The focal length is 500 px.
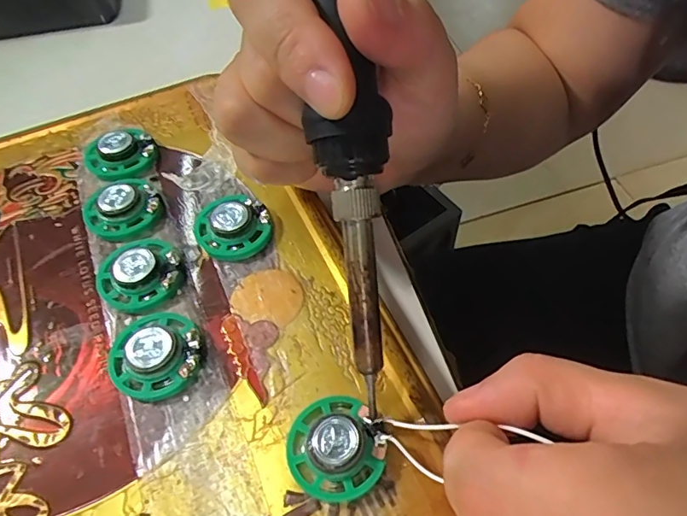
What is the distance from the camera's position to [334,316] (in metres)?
0.17

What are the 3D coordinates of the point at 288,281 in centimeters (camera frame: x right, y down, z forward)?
(-1.9, 0.8, 17.5)

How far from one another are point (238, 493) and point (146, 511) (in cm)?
2.5

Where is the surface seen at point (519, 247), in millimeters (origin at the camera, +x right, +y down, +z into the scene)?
(155, -9, 429)

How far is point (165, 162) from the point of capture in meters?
0.21

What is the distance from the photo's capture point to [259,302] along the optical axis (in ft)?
0.56

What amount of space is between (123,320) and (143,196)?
0.05 m

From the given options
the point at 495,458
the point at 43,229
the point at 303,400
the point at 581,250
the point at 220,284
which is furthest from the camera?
the point at 581,250

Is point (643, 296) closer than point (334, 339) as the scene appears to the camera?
No

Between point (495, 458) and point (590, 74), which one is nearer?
point (495, 458)

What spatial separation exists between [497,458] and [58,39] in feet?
1.11

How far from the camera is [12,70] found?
0.32 m

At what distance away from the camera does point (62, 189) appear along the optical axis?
207mm

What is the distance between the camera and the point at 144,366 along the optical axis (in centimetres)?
15.3

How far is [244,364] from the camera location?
0.516 feet

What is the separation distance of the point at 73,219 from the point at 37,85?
18.7 cm

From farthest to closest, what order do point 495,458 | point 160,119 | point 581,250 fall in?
1. point 581,250
2. point 160,119
3. point 495,458

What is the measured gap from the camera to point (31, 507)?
0.458 ft

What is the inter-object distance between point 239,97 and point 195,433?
0.10 m

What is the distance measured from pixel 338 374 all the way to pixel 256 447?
3.1 cm

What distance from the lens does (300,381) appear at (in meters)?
0.15

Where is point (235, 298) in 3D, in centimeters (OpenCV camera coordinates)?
(-3.7, 1.4, 17.2)
